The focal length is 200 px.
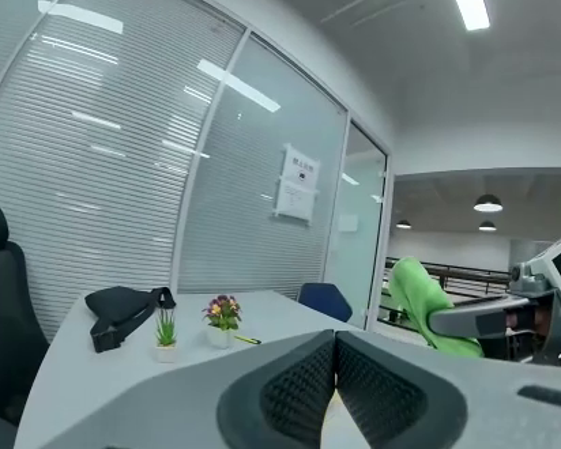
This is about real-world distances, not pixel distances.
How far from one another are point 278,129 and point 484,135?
2.26 meters

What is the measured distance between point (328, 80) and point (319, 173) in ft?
2.89

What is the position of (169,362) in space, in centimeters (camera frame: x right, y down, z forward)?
(-28.8, 33.0, 43.7)

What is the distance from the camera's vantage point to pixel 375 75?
204.0 cm

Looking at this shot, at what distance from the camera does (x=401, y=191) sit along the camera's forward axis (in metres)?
3.46

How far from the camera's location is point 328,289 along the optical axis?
1349 millimetres

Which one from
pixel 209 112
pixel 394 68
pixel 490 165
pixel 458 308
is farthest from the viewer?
pixel 394 68

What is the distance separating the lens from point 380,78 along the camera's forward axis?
83.36 inches

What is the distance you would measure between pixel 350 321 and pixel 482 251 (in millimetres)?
2900

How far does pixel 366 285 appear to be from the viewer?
2.13 m

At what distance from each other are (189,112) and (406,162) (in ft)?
7.90

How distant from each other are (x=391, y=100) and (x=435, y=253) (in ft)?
9.54

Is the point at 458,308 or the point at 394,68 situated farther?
the point at 394,68

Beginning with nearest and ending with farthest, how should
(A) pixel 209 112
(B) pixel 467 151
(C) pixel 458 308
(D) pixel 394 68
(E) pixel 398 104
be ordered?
(C) pixel 458 308 → (A) pixel 209 112 → (B) pixel 467 151 → (D) pixel 394 68 → (E) pixel 398 104

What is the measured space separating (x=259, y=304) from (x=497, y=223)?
13.506 feet

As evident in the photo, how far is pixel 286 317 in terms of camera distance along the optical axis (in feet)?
2.77

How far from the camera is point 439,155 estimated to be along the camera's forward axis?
6.219 ft

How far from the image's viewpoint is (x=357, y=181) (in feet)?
6.42

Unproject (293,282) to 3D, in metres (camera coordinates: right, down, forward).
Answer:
(0.084, 0.411, 1.430)

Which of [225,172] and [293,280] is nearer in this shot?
[225,172]

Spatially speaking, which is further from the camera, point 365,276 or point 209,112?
point 365,276

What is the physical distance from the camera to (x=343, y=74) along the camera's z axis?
1692mm

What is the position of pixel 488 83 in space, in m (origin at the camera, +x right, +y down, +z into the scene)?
(2.429, -1.845, 1.425)
